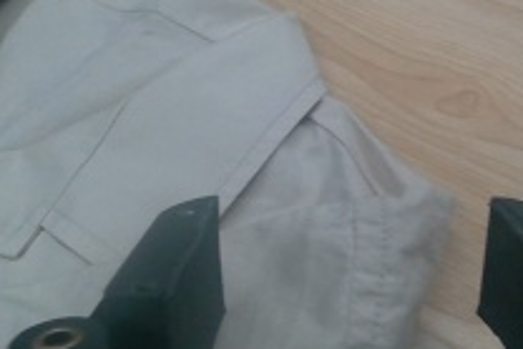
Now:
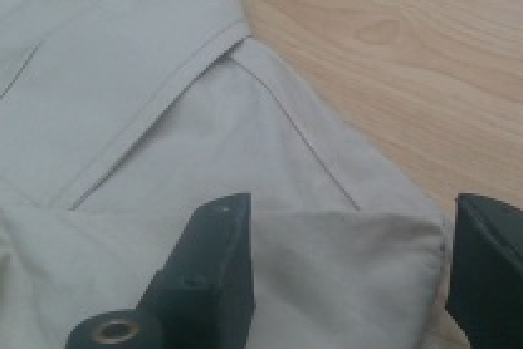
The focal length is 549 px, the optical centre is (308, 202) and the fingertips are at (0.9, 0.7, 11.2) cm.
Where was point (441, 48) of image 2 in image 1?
out of view
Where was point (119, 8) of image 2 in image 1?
[204, 67]
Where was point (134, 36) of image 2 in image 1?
[219, 97]
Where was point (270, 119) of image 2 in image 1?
[350, 180]
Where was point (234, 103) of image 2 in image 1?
[318, 166]
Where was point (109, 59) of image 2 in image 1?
[196, 119]
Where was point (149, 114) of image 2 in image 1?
[240, 177]
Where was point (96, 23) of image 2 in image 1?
[181, 83]
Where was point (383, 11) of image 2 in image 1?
[462, 80]
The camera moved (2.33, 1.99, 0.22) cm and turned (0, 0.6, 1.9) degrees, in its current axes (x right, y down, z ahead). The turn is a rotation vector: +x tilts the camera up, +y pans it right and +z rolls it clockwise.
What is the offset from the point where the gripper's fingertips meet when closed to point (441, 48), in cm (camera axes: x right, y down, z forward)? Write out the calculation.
Match in image 1: out of view, so can't triangulate
Estimated depth: about 16.8 cm
Right of the camera = (x - centre x) * depth / focal length = (441 - 308) * 16.8 / 549 = 4.1 cm
Down from the camera = (y - centre y) * depth / focal length = (48 - 202) * 16.8 / 549 = -4.7 cm
From the fingertips = (right, down, depth) - fingertips = (4.1, -4.7, 16.8) - (0.9, 0.7, 11.2) = (3.2, -5.4, 5.6) cm
Between the fingers? no
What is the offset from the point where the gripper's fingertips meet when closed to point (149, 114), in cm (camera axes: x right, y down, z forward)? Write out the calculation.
Match in image 1: (240, 177)
Lens distortion: small
Corrected for the turn = (240, 177) rotated by (0, -0.6, -1.9) degrees = (233, 179)
Parallax in x = 233 - 149 = 84 px
Pixels from centre = 233 - 308 = -75 px
Depth = (focal length * move right - pixels from centre * move ahead) / parallax = (549 * 2.33 - (-75) * 0.22) / 84 = (1279.17 - (-16.5)) / 84 = 1295.67 / 84 = 15.4 cm
Right of the camera = (x - centre x) * depth / focal length = (149 - 308) * 15.4 / 549 = -4.5 cm
Down from the camera = (y - centre y) * depth / focal length = (114 - 202) * 15.4 / 549 = -2.5 cm
From the fingertips = (right, down, depth) - fingertips = (-4.5, -2.5, 15.4) - (0.9, 0.7, 11.2) = (-5.4, -3.2, 4.2) cm
Between the fingers? no
